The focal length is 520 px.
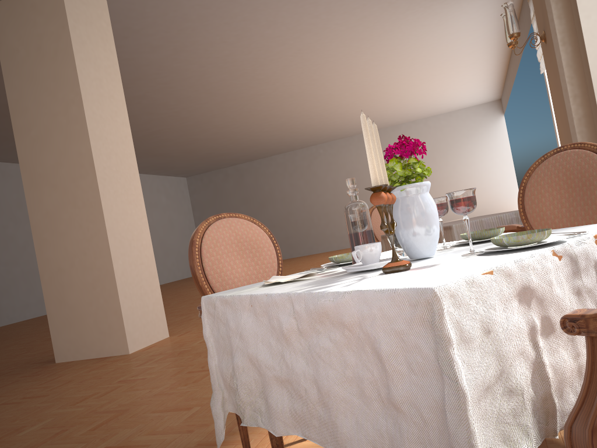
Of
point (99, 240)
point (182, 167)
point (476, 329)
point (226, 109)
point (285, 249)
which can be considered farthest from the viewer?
point (285, 249)

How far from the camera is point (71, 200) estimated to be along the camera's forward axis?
494 centimetres

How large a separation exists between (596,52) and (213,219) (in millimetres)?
3010

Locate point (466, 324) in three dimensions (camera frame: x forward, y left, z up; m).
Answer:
(0.77, -0.25, -0.14)

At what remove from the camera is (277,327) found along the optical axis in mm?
1084

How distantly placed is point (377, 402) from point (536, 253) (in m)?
0.39

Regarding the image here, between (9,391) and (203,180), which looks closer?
(9,391)

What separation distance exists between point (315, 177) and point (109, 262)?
14943mm

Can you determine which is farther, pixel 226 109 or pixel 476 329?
pixel 226 109

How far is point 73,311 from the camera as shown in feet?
16.4

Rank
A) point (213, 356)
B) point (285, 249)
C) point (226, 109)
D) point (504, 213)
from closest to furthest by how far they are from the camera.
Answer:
1. point (213, 356)
2. point (504, 213)
3. point (226, 109)
4. point (285, 249)

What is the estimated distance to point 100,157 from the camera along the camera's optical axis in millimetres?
4934

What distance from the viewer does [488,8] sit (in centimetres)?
883

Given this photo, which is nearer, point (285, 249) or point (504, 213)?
point (504, 213)

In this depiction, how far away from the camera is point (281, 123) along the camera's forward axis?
1461 cm

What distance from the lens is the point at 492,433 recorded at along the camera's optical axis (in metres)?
0.78

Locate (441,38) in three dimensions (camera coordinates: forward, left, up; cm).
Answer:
(991, -273, 368)

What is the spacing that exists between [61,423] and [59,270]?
96.3 inches

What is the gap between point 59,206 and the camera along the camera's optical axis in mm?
4992

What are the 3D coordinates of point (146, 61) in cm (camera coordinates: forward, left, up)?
(832, 245, 271)

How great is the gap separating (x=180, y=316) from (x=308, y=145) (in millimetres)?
12872

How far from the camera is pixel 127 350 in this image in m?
4.82

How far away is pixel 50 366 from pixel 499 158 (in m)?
15.7
